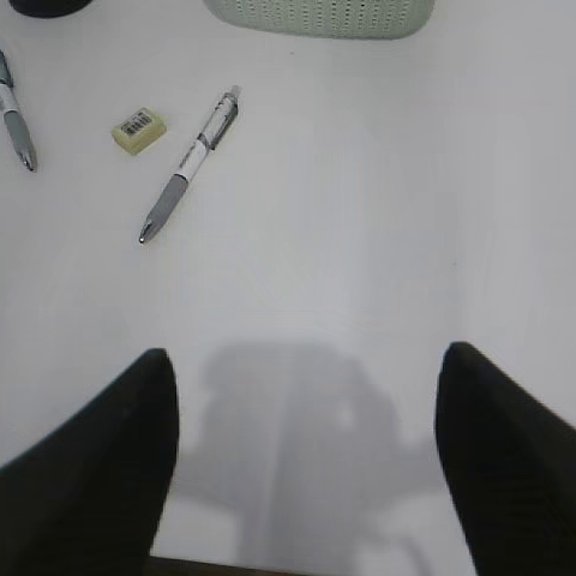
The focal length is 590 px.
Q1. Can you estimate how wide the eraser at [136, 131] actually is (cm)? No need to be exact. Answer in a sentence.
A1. Measured across, the eraser at [136, 131] comes to 2 centimetres.

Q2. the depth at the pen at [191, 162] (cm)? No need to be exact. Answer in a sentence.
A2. The camera is separated from the pen at [191, 162] by 40 centimetres.

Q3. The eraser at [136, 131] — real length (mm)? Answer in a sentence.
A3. At full length, the eraser at [136, 131] measures close to 36 millimetres.

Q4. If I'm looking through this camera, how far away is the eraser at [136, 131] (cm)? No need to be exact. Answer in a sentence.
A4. From the lens, the eraser at [136, 131] is about 41 centimetres away.

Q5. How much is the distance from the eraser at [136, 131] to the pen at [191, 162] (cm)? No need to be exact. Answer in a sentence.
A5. The real-world distance between the eraser at [136, 131] and the pen at [191, 162] is approximately 5 centimetres.

